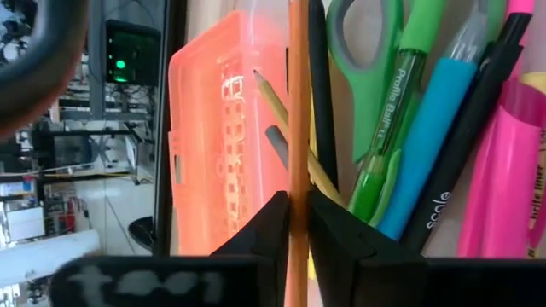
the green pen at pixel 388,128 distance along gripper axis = 0.012 m
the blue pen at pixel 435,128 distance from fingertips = 0.058 m
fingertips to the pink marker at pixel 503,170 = 0.068 m
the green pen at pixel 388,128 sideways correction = right: 0.036 m
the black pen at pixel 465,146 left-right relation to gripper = right
